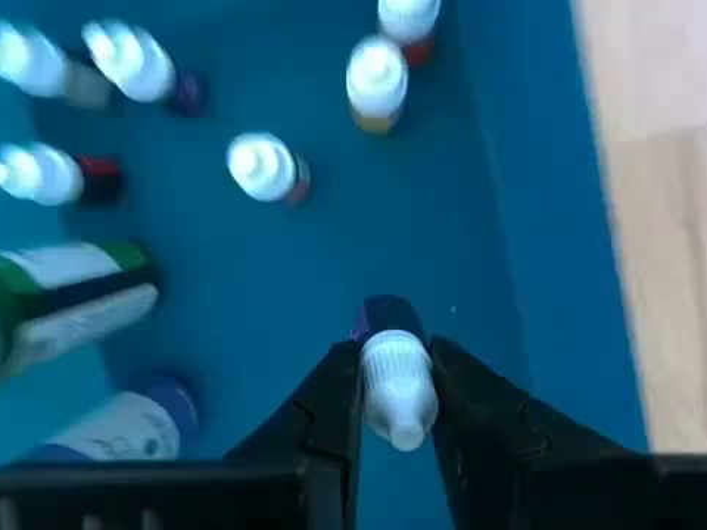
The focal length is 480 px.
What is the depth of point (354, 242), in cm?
17.7
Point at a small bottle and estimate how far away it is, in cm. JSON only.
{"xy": [377, 72], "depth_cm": 12.7}
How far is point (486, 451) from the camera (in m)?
0.066
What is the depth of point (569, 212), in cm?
12.2
